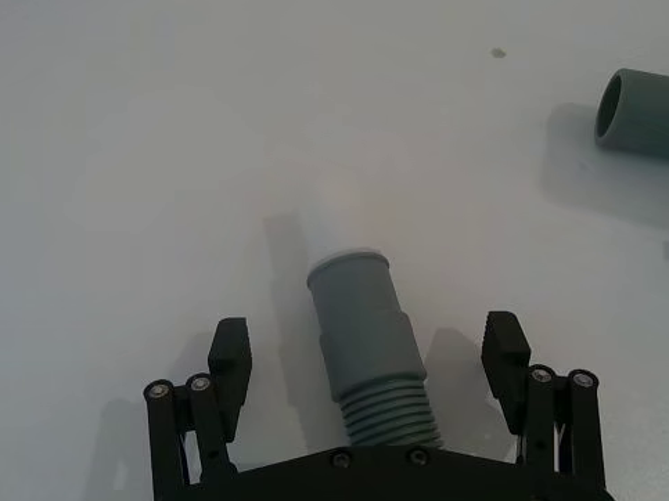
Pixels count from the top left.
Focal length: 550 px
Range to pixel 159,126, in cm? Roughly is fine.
~21 centimeters.

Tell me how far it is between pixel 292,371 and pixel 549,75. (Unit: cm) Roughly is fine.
~17 centimeters.

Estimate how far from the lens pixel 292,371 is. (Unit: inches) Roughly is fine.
~7 inches.

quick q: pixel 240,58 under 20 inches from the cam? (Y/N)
Y.

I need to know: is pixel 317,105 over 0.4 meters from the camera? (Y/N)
N.

